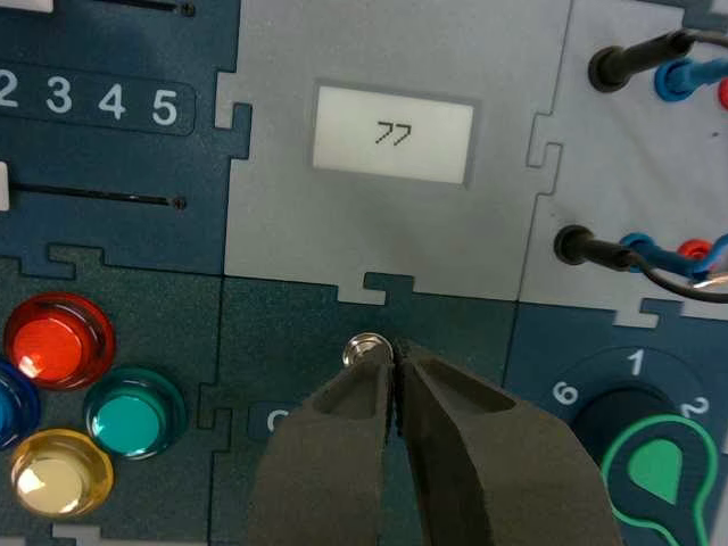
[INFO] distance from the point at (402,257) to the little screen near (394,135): 3.9 centimeters
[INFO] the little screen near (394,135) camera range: 15.2 centimeters
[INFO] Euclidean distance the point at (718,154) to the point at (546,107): 6.3 centimeters
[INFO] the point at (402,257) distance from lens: 16.0 centimeters
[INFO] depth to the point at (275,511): 6.9 centimeters
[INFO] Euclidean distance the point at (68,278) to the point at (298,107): 9.0 centimeters
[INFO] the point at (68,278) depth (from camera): 15.2 centimeters
